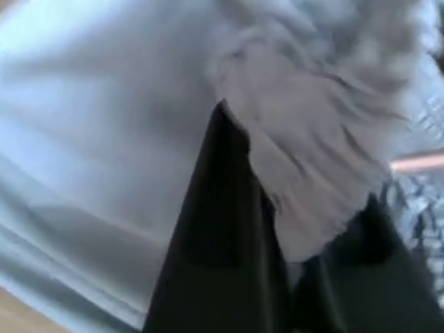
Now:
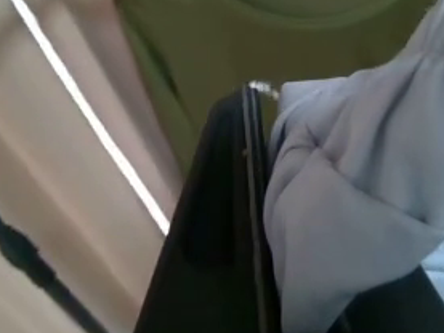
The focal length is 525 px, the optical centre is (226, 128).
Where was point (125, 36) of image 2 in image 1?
out of view
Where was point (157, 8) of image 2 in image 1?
out of view
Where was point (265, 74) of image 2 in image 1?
out of view
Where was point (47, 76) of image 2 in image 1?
out of view
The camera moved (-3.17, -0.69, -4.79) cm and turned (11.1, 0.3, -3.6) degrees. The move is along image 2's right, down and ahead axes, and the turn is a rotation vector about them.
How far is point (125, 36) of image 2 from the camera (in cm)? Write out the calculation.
Match in image 1: out of view, so can't triangulate
Depth ≈ 73.6 cm
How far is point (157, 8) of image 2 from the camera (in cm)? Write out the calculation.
Match in image 1: out of view, so can't triangulate
Depth ≈ 66.8 cm
